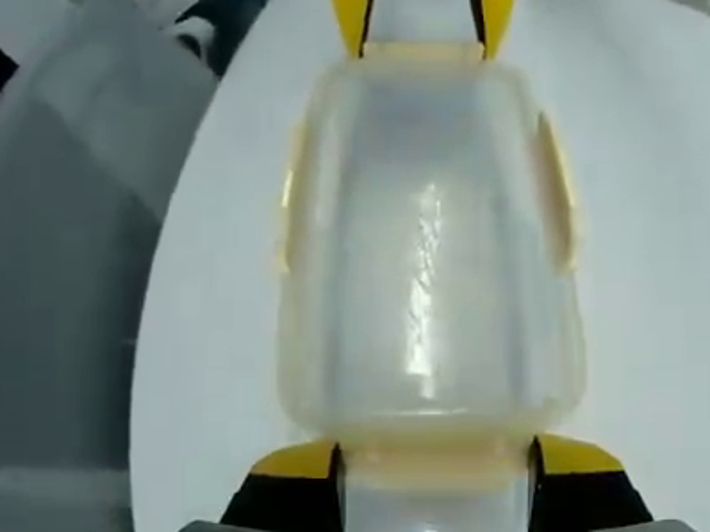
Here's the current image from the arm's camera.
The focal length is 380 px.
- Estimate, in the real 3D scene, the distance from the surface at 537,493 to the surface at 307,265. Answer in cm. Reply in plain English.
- My estimate is 16.4 cm.
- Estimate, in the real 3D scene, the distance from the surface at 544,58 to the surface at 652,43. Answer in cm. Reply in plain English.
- My estimate is 17.6 cm.
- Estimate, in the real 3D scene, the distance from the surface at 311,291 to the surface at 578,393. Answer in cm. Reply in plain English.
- My estimate is 15.9 cm.
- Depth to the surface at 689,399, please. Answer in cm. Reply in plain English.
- 15.9 cm or so.
